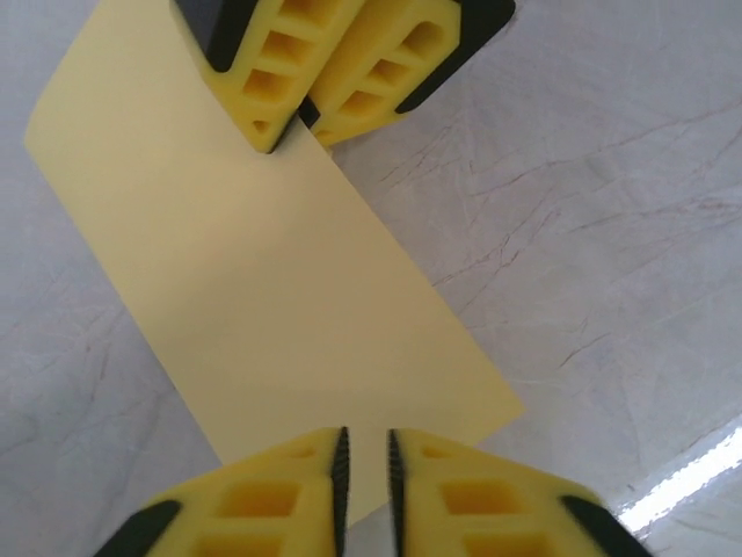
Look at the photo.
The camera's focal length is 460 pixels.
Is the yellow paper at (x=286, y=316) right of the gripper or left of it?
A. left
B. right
A
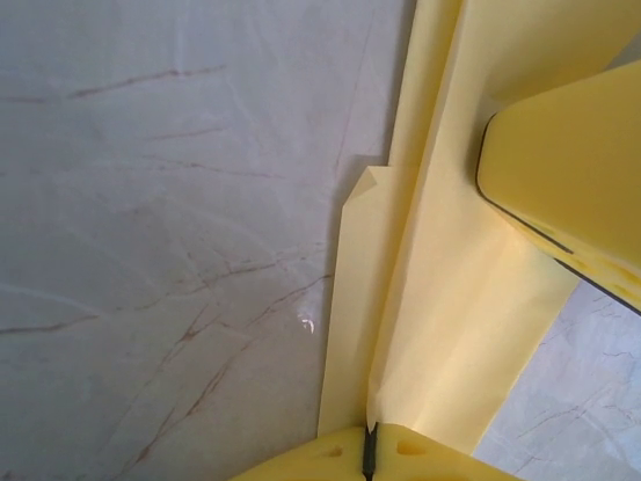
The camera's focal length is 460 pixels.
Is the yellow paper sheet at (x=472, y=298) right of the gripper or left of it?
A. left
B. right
B
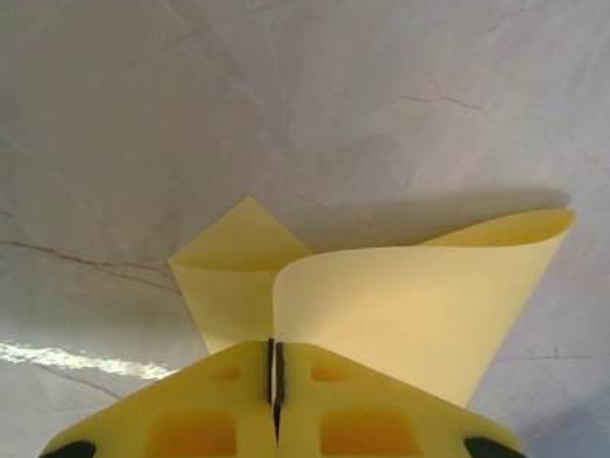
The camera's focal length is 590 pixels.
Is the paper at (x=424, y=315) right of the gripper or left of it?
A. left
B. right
B
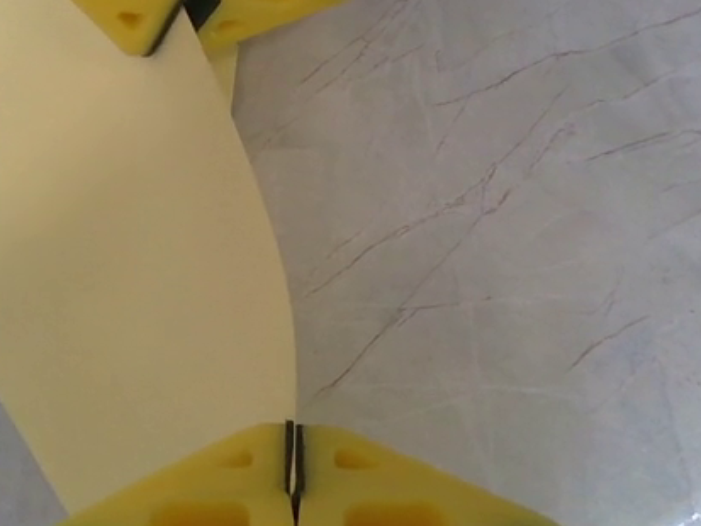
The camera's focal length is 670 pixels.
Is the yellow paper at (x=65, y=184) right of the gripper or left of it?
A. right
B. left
B
